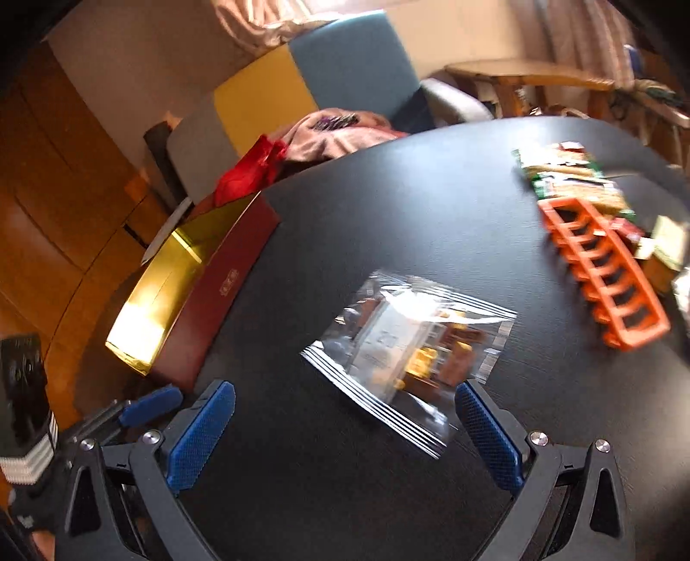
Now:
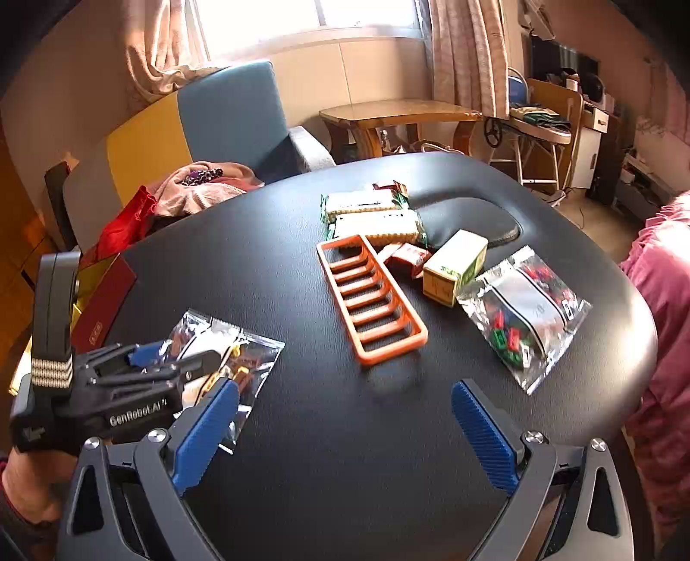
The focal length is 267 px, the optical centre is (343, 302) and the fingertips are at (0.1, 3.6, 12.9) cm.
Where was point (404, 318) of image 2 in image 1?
[637, 300]
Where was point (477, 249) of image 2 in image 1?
[679, 240]
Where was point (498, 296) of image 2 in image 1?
out of view
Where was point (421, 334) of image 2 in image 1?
[663, 322]
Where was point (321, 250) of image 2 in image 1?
[547, 209]
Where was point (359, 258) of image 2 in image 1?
[579, 224]
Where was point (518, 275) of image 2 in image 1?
out of view
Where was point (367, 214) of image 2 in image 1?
[569, 176]
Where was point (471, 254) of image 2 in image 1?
[676, 245]
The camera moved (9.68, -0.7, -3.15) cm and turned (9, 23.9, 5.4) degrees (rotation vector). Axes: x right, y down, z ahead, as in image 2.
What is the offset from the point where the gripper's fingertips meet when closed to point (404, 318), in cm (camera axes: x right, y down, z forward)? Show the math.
In image 1: (637, 300)
Lens distortion: too large to triangulate
Estimated depth ≈ 19.7 cm
Right of the camera = (x - centre x) * depth / focal length = (404 - 343) * 19.7 / 267 = 4.5 cm
Down from the camera = (y - centre y) * depth / focal length = (318 - 302) * 19.7 / 267 = 1.2 cm
From the fingertips = (right, down, depth) - fingertips = (4.5, 1.2, 19.7) - (0.1, 3.6, 12.9) = (4.4, -2.4, 6.8) cm
Would closing now pinch that exact spot? no
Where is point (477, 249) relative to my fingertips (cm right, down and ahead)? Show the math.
In image 1: (679, 240)
Lens distortion: too large to triangulate
Estimated depth ≈ 20.9 cm
Right of the camera ≈ 11.7 cm
Down from the camera ≈ -4.7 cm
From the fingertips = (right, down, depth) - fingertips = (11.7, -4.7, 20.9) - (0.1, 3.6, 12.9) = (11.6, -8.3, 8.0) cm
Would closing now pinch that exact spot? no
